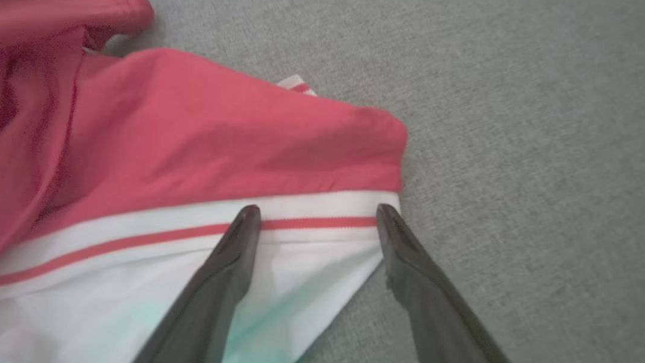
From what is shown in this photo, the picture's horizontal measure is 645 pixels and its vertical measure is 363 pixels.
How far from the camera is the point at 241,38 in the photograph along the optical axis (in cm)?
14.3

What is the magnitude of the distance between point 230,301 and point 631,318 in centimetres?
13.8

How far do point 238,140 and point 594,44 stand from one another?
0.572ft

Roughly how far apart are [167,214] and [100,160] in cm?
3.5

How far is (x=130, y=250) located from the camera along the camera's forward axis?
0.093 m

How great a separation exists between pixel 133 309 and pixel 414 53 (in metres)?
0.151

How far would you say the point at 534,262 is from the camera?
0.104m

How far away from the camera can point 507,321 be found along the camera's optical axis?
0.097 meters

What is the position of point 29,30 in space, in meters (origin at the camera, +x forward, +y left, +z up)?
(0.093, 0.099, 0.051)

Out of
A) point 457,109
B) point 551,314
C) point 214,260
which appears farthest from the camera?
point 457,109

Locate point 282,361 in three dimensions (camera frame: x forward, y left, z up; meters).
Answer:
(0.088, 0.012, -0.056)

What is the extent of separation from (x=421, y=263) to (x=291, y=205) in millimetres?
48

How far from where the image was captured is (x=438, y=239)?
105 mm

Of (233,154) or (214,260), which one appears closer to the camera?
(214,260)

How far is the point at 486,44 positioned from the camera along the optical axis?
0.456 feet

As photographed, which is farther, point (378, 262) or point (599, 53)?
point (599, 53)

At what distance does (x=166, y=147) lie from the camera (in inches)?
3.98

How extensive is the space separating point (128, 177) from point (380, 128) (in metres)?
0.090

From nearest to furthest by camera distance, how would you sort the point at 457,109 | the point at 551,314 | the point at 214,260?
the point at 214,260, the point at 551,314, the point at 457,109

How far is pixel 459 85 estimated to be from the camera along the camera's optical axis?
130 mm

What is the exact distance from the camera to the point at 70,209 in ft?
0.318

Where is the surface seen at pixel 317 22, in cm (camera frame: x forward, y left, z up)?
(14.6, 0.2, 7.8)

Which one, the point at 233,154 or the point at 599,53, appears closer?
the point at 233,154
